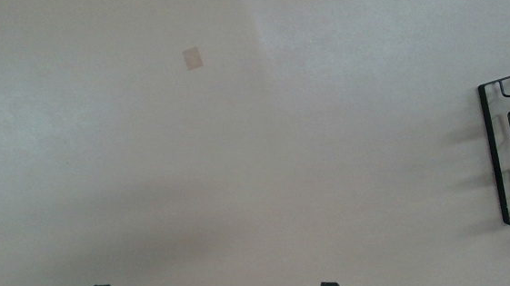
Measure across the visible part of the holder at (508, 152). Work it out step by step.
True size ≈ 22.4 cm
Edge pixels: (503, 78), (503, 221)
Size in the image = 221 - 78 = 143 px
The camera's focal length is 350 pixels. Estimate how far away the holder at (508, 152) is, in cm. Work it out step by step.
Depth = focal length * true size / size in the image = 350 * 22.4 / 143 = 54.8 cm
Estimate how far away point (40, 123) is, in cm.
54.2
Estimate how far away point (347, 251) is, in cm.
56.7
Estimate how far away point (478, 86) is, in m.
0.530
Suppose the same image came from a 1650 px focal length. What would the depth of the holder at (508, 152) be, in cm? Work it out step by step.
Depth = focal length * true size / size in the image = 1650 * 22.4 / 143 = 258.5 cm
